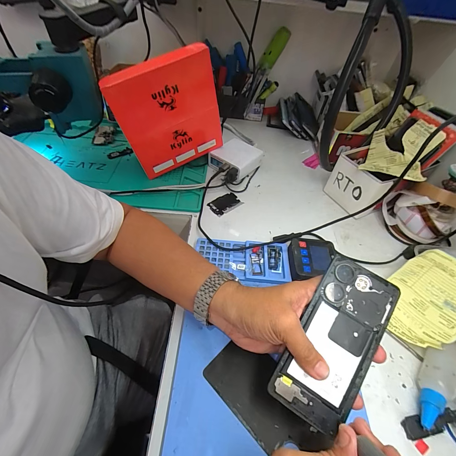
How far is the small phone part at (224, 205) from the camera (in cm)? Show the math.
Edge pixels: (211, 210), (236, 196)
Actual size across the line of sight ≈ 5.9 cm
Size in the image = √((236 - 211)² + (210 - 196)²) = 29 px
Focal length ≈ 250 px
Depth = focal length × actual size / size in the image = 250 × 5.9 / 29 = 50.9 cm
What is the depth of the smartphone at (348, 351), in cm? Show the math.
Edge pixels: (371, 272), (299, 417)
Actual size across the line of sight ≈ 16.7 cm
Size in the image = √((371 - 299)² + (417 - 272)²) = 162 px
Depth = focal length × actual size / size in the image = 250 × 16.7 / 162 = 25.8 cm
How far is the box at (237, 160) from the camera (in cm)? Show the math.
Edge pixels: (213, 150), (252, 172)
Actual size across the line of sight ≈ 10.0 cm
Size in the image = √((252 - 213)² + (172 - 150)²) = 45 px
Depth = focal length × actual size / size in the image = 250 × 10.0 / 45 = 55.6 cm
